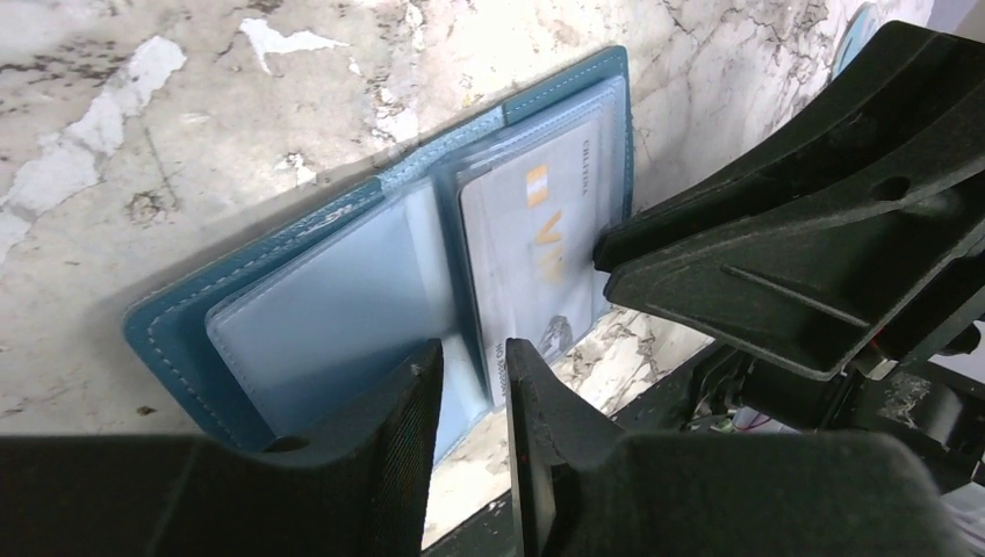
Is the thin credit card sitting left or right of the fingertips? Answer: right
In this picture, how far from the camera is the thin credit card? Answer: 15.1 centimeters
